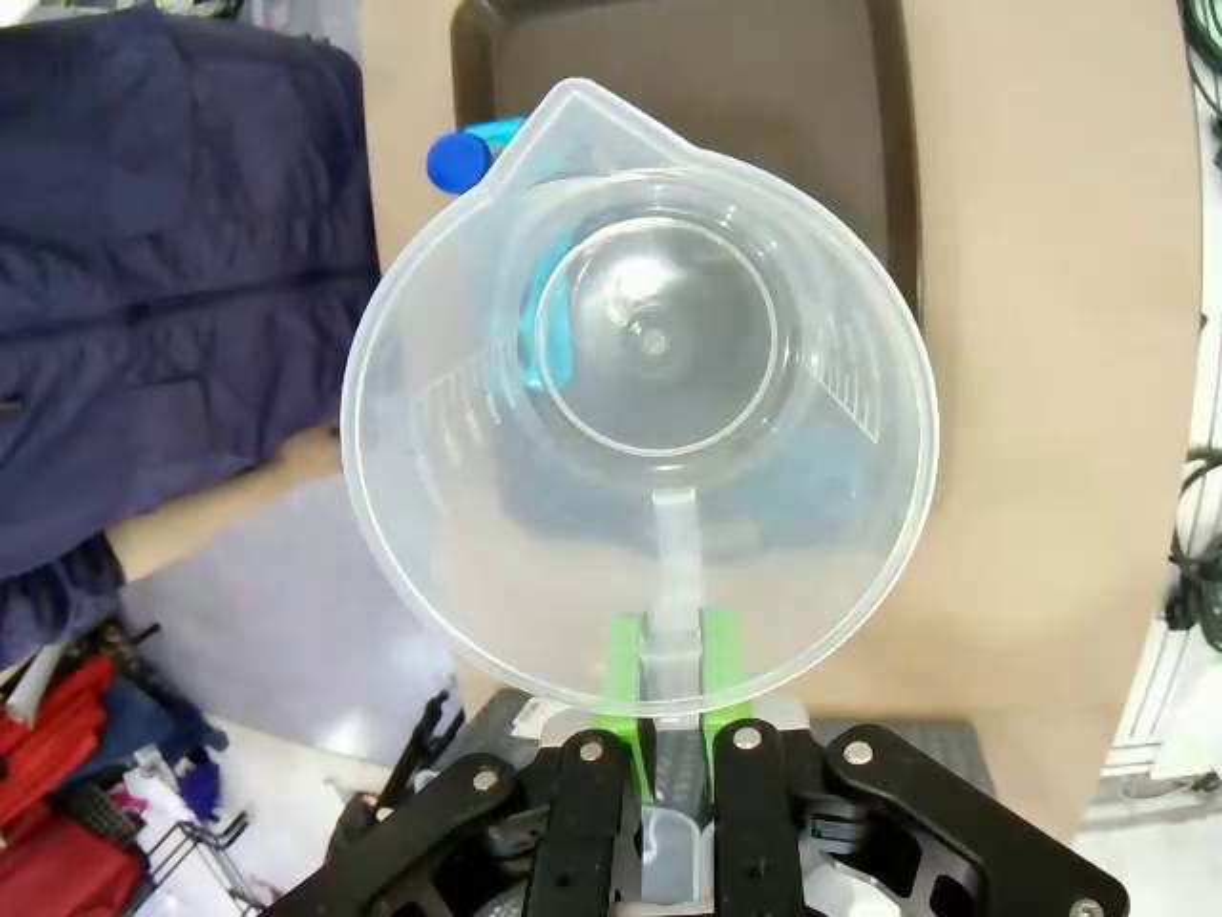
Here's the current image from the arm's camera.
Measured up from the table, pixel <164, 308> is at 13.4 centimeters.
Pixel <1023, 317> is 0.0 centimeters above the table.
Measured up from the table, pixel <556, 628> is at 34.7 centimeters.
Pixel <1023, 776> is 0.0 centimeters above the table.
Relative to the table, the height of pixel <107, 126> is 17.6 centimeters.
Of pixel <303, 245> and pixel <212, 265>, pixel <303, 245> is lower.
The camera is 45.2 centimeters above the table.
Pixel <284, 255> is 3.4 centimeters above the table.
